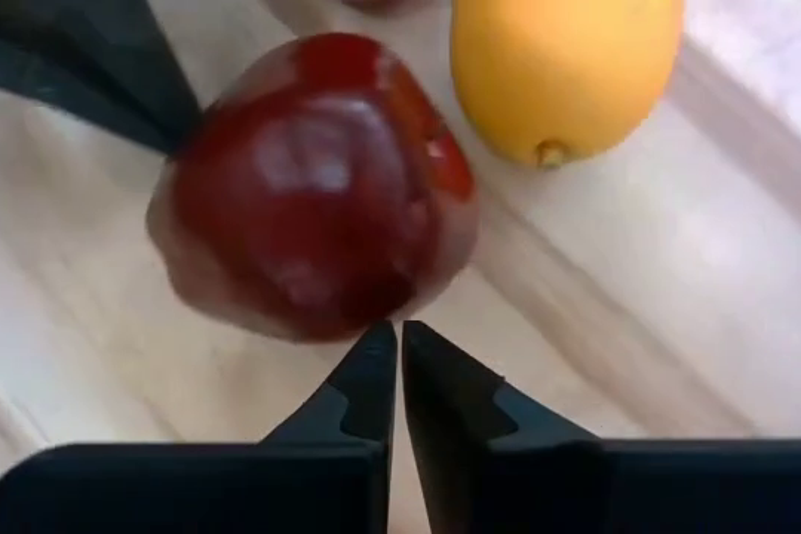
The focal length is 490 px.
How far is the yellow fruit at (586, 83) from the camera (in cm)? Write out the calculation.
Physical size ≈ 4.8 cm
Endpoints: (456, 83), (665, 83)
Size in the image = 665 - 456 = 209 px
Depth = focal length × physical size / size in the image = 490 × 4.8 / 209 = 11.3 cm
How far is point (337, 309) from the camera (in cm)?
11.7
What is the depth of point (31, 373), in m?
0.185
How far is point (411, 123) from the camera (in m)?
0.111
